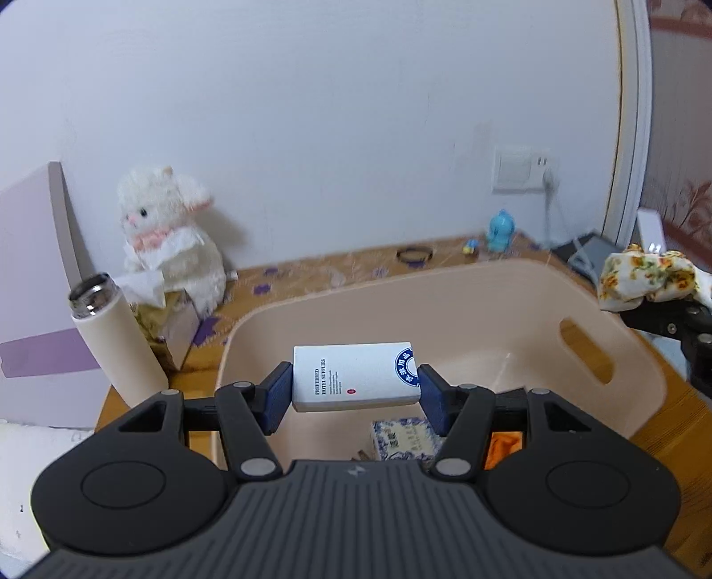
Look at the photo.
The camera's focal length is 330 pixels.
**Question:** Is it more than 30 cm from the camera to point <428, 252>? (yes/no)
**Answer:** Yes.

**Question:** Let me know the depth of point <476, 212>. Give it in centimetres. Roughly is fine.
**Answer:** 60

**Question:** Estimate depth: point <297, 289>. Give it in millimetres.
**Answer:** 501

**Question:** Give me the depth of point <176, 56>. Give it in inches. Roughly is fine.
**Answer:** 14

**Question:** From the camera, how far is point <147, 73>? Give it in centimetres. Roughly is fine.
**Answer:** 35

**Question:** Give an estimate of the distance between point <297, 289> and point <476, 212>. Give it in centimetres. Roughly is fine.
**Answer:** 37

